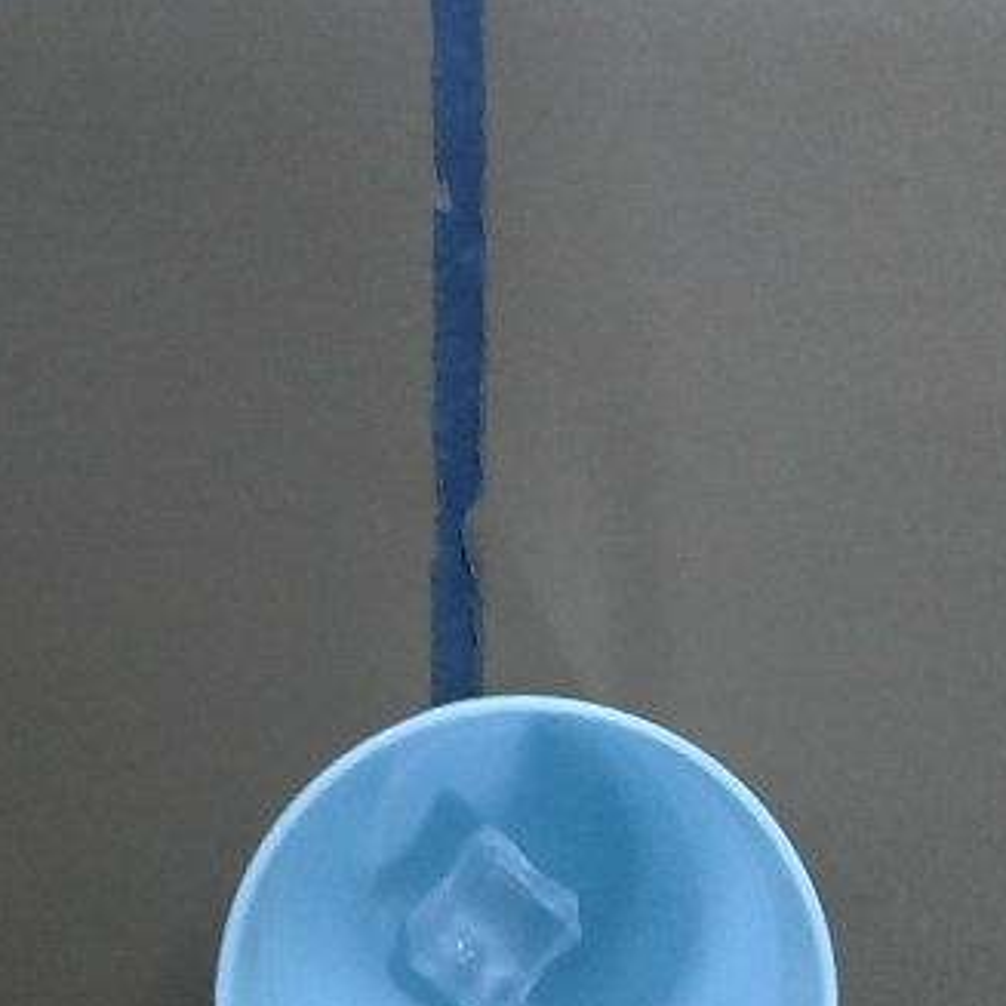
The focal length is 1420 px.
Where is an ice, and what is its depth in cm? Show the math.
Pixel: (493, 927)
Edges: (438, 990), (539, 871)
Size in pixels = √((539 - 438)² + (990 - 871)²) = 156 px
Real size ≈ 2.7 cm
Distance = focal length · real size / size in pixels = 1420 · 2.7 / 156 = 24.6 cm
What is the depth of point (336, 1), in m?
0.26
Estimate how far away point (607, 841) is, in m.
0.25
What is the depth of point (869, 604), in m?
0.26
